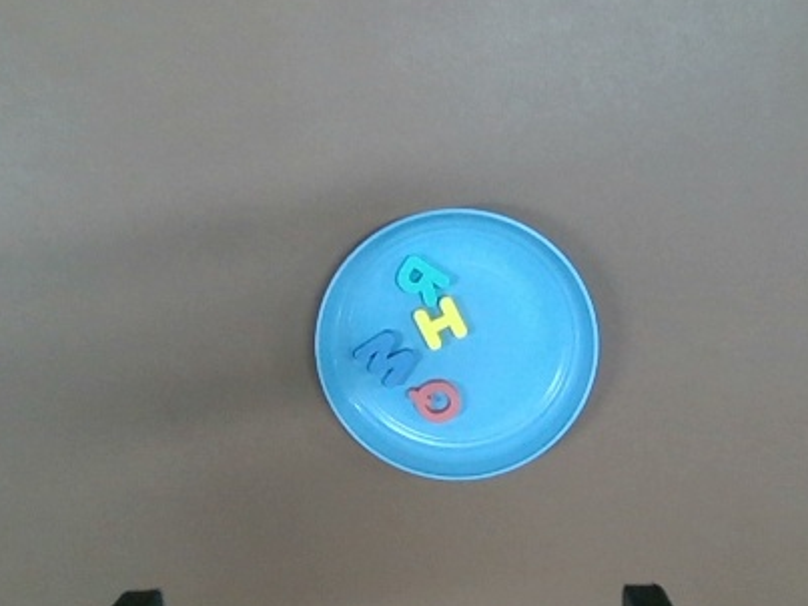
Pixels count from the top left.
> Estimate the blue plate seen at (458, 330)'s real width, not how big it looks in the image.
It measures about 19.7 cm.
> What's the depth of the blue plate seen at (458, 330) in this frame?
55.4 cm, roughly.
